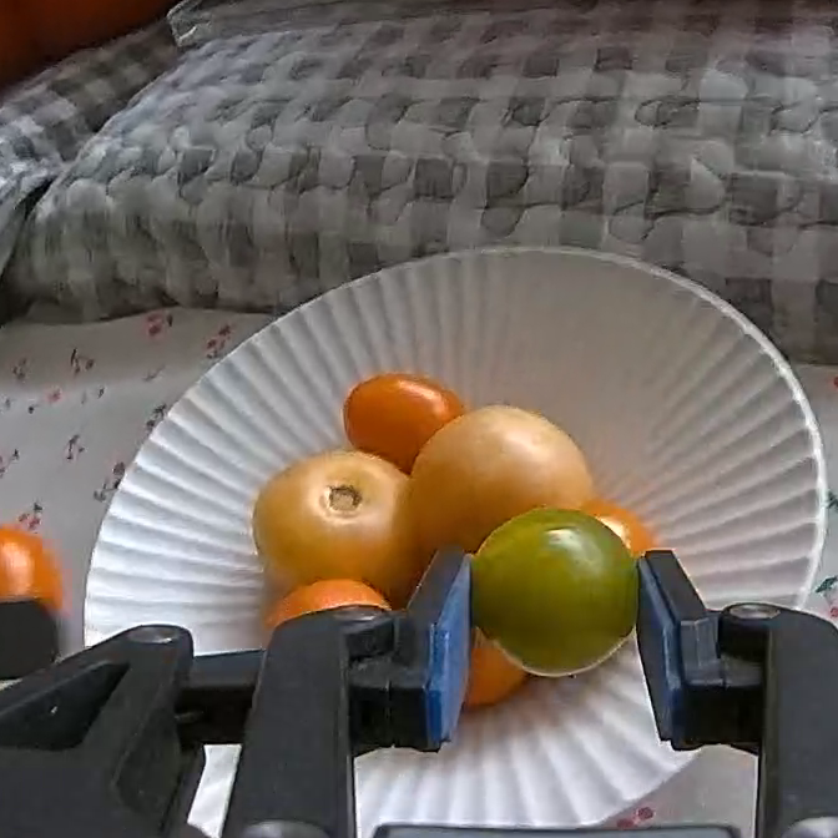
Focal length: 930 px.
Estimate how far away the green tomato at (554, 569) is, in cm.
14.0
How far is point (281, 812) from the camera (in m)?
0.06
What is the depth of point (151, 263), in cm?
39.6
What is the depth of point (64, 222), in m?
0.40
